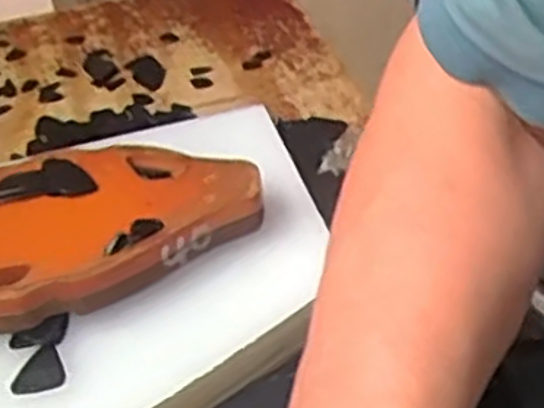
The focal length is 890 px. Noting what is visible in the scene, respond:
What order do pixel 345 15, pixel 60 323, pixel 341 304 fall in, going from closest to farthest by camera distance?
pixel 341 304, pixel 60 323, pixel 345 15

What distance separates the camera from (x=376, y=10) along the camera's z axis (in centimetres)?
179.2

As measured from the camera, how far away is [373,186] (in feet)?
1.048

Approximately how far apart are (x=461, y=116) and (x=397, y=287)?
0.076m

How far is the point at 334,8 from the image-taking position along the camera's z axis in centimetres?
175.1

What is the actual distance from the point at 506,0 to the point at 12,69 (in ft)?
1.497

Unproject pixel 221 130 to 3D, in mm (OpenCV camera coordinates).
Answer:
(-30, -43, 536)

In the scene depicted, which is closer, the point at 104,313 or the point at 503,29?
the point at 503,29

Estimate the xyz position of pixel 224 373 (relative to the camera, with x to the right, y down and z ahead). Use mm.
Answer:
(-21, 74, 381)

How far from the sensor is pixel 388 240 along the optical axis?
30.1cm

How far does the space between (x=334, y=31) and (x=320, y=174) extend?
1266 millimetres

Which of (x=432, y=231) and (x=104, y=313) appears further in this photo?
(x=104, y=313)

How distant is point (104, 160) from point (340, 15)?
134.4cm

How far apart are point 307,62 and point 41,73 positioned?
0.196 m

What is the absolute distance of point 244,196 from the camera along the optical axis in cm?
43.3

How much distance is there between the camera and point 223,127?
53.9cm

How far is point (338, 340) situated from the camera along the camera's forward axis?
28.2 cm

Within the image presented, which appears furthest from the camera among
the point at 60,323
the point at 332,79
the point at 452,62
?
the point at 332,79

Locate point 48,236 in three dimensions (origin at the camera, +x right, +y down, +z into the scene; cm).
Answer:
(-10.7, 1.6, 42.8)

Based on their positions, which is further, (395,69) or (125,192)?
(125,192)

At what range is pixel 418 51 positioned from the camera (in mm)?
345

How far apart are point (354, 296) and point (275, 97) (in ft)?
1.109

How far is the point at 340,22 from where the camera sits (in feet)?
5.775
